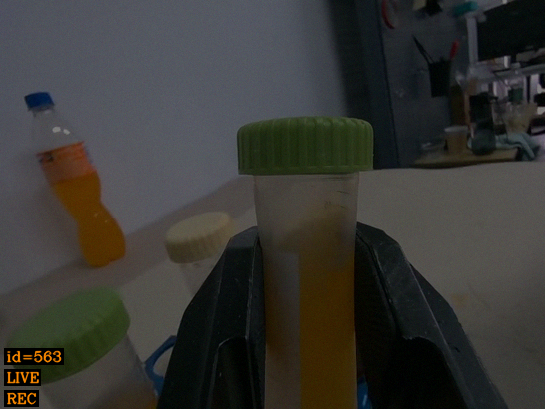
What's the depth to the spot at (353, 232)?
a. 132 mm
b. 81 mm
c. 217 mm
b
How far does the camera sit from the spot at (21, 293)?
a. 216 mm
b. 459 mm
b
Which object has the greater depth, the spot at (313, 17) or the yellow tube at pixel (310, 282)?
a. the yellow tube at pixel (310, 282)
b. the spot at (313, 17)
b
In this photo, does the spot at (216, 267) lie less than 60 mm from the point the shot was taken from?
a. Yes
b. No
b
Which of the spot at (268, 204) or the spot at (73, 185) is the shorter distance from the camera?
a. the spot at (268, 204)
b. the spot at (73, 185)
a
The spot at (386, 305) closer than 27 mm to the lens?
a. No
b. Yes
a
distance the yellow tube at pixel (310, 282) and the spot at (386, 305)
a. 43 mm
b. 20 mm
b
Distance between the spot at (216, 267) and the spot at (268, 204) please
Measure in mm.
19 mm.
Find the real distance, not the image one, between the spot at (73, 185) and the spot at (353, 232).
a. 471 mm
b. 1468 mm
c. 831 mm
a
